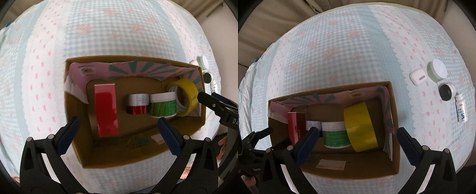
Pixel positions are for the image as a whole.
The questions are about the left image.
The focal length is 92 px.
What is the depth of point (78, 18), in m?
0.200
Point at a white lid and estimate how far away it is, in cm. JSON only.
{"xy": [162, 97], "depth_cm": 17.3}
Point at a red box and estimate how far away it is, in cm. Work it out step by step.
Position in the image: (106, 110)
Edges: (94, 111), (116, 109)
Size in pixels = √((116 - 94)² + (111 - 109)²) = 22 px
Real size ≈ 4.0 cm
Distance from the camera = focal length · real size / size in pixels = 92 · 4.0 / 22 = 16.7 cm
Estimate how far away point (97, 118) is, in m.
0.159
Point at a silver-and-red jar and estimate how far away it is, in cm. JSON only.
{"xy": [138, 104], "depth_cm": 17.6}
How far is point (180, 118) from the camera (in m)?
0.229
